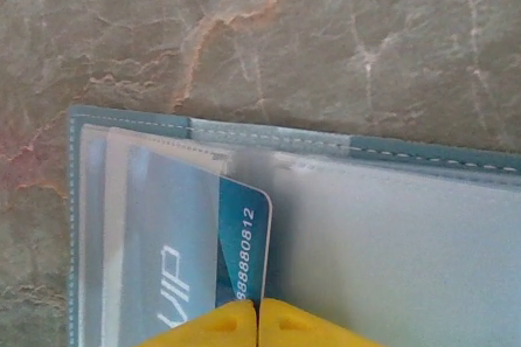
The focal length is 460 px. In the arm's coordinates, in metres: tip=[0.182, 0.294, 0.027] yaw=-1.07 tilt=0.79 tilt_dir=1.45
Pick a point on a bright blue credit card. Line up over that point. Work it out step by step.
Bright blue credit card: at (198, 226)
Spot straight below the gripper: (299, 306)
Offset right in the image ≈ -0.021 m
Offset up in the image ≈ 0.017 m
Image right, in the arm's axes = (cos(yaw), sin(yaw)) = (cos(-1.07), sin(-1.07)) = (0.480, -0.877)
Image up, in the arm's axes = (-sin(yaw), cos(yaw)) = (0.877, 0.480)
Move = offset right · image right + offset up · image up = -0.021 · (0.480, -0.877) + 0.017 · (0.877, 0.480) = (0.005, 0.027) m
Goal = tip + move = (0.182, 0.294) + (0.005, 0.027) = (0.187, 0.321) m
Length of the move = √(0.005² + 0.027²) = 0.027 m
Already lined up (within 0.02 m)? 0.027 ≥ 0.02, so no
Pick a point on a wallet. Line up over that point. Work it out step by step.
Wallet: at (478, 262)
Spot straight below the gripper: (299, 306)
Offset right in the image ≈ 0.038 m
Offset up in the image ≈ 0.018 m
Image right, in the arm's axes = (cos(yaw), sin(yaw)) = (cos(-1.07), sin(-1.07)) = (0.480, -0.877)
Image up, in the arm's axes = (-sin(yaw), cos(yaw)) = (0.877, 0.480)
Move = offset right · image right + offset up · image up = 0.038 · (0.480, -0.877) + 0.018 · (0.877, 0.480) = (0.034, -0.025) m
Goal = tip + move = (0.182, 0.294) + (0.034, -0.025) = (0.216, 0.269) m
Length of the move = √(0.034² + (-0.025)²) = 0.042 m
Already lined up (within 0.02 m)? 0.042 ≥ 0.02, so no
